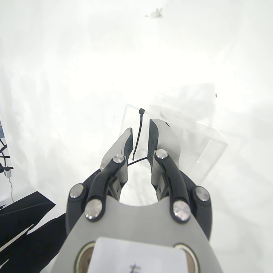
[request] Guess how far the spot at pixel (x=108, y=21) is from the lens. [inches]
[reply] Somewhere near 5.3 inches.
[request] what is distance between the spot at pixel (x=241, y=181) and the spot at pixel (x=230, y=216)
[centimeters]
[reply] Best guess: 4.8 centimeters.
